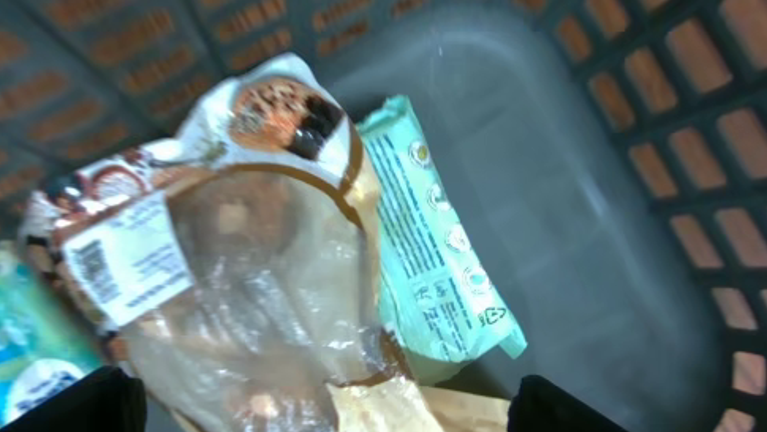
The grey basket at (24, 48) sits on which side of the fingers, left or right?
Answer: left
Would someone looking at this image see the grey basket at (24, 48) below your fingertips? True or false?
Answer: False
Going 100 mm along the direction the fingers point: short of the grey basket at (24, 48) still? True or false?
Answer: False
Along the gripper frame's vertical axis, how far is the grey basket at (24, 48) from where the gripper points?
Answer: Up: 53 mm
